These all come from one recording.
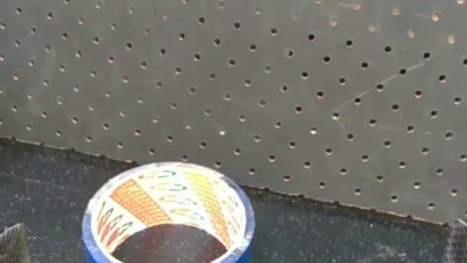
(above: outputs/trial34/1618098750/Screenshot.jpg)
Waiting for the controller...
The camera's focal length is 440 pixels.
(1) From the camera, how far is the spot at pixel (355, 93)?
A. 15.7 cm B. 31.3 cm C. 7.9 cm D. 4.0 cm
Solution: B.
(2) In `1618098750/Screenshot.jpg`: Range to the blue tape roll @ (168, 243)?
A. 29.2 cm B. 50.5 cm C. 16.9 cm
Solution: A.
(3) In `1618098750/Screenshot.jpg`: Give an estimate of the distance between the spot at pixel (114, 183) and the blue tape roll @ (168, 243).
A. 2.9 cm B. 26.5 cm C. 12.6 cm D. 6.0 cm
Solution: D.
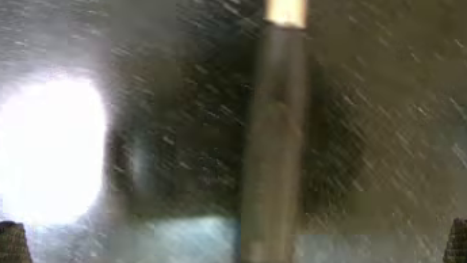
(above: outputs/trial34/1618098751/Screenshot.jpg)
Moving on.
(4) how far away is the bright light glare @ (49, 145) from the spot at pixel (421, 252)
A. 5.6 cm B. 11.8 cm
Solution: B.
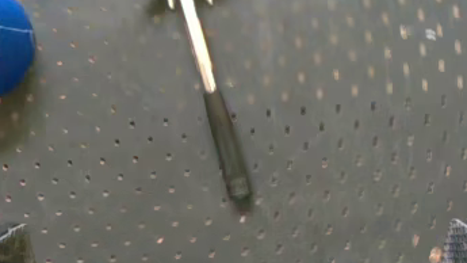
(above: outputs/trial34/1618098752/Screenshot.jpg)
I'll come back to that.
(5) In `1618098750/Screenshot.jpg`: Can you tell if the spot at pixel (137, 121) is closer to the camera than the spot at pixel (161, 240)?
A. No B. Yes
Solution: A.
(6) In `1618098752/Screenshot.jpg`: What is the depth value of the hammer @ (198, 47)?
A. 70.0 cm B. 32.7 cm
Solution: B.
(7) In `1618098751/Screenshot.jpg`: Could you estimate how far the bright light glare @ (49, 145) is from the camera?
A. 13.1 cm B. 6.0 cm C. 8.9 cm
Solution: A.
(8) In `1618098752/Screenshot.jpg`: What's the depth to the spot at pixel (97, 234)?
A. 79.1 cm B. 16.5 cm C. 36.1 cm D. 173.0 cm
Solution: C.
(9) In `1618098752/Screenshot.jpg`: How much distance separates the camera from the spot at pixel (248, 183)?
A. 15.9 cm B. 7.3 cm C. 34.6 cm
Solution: C.
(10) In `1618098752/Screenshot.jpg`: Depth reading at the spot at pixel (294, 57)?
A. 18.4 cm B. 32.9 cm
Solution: B.
